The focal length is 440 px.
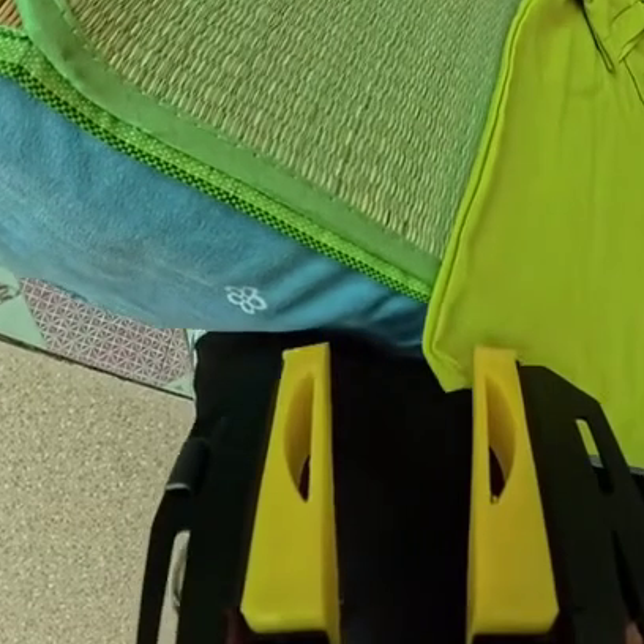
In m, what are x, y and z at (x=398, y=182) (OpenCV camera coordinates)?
(0.064, -0.123, 0.376)

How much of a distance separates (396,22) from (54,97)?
0.314 m

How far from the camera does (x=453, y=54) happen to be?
1.384ft

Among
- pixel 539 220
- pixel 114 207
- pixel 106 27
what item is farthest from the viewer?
pixel 539 220

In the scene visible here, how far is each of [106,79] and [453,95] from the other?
1.086 ft

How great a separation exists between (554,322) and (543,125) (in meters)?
0.266

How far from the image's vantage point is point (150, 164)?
283 mm

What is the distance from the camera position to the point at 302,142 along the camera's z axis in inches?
12.85

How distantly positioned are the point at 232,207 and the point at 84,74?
0.459ft

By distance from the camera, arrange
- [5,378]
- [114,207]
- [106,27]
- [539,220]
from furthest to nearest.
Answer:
[5,378] > [539,220] > [114,207] > [106,27]

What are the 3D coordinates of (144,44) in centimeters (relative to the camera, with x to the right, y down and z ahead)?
(-12.5, -18.6, 26.1)

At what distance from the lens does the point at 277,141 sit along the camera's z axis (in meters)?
0.316

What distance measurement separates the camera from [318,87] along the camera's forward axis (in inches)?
13.13

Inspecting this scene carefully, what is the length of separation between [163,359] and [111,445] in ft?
0.994

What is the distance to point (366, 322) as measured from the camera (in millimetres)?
451

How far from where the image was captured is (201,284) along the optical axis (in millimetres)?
416

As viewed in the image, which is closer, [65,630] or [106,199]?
[106,199]

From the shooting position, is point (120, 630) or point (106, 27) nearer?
point (106, 27)

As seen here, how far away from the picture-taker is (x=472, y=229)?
41.5cm

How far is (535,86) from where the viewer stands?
505 millimetres

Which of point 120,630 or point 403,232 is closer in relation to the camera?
point 403,232

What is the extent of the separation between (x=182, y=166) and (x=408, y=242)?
19.4 centimetres

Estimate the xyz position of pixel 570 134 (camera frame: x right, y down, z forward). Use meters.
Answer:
(0.349, -0.283, 0.552)
